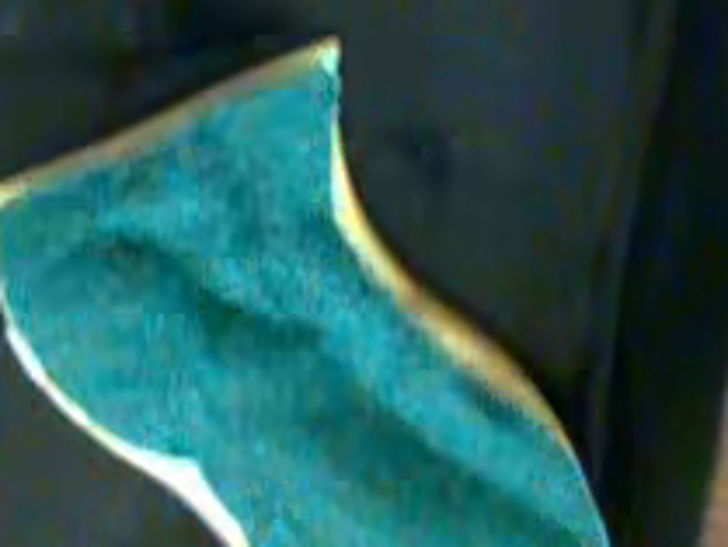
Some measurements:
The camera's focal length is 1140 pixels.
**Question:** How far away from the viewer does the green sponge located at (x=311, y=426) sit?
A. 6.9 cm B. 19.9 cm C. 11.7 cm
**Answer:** B

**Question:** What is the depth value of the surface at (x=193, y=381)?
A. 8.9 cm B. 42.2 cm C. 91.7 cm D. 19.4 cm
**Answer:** D

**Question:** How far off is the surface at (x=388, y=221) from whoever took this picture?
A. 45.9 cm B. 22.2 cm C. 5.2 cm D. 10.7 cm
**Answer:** B

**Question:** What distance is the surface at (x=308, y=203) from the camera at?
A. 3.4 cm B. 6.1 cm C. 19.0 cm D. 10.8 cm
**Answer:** C

